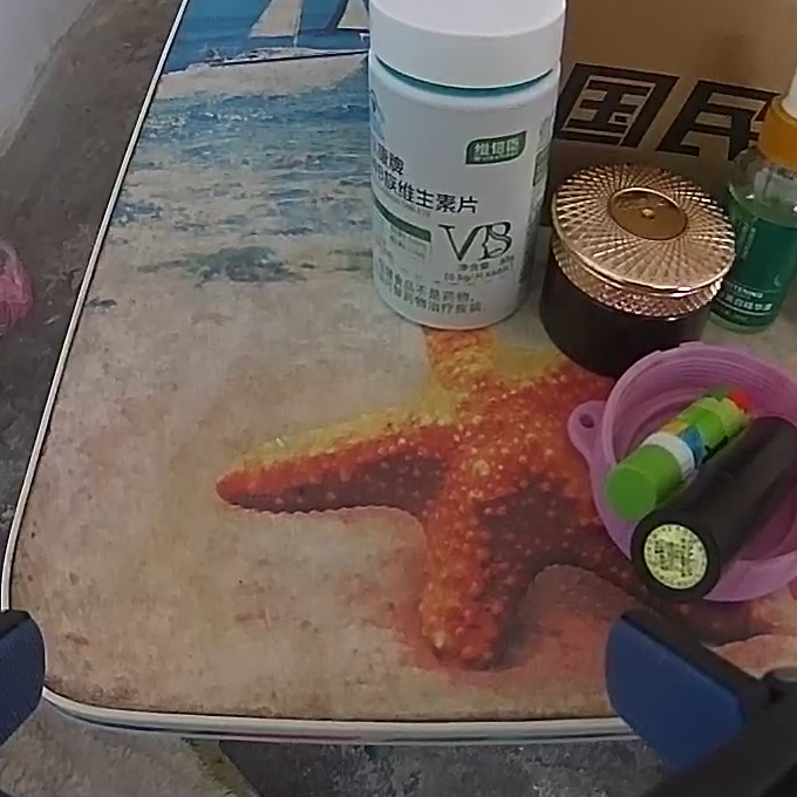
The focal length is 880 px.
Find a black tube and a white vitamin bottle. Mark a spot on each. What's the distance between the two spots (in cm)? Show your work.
Black tube: pixel (723, 513), depth ≈ 18.7 cm
White vitamin bottle: pixel (460, 144), depth ≈ 22.1 cm
Gap across the image ≈ 11.0 cm
Depth gap = 22.1 − 18.7 = 3.4 cm
Straight-line distance = √(gap across the image² + depth gap²) = √(11.0² + 3.4²) = 11.5 cm
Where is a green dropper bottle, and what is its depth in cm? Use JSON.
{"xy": [782, 203], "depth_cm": 23.5}
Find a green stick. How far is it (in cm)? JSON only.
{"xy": [676, 455], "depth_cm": 20.6}
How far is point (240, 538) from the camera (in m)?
0.24
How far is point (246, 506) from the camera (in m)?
0.25
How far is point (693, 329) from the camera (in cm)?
25.1
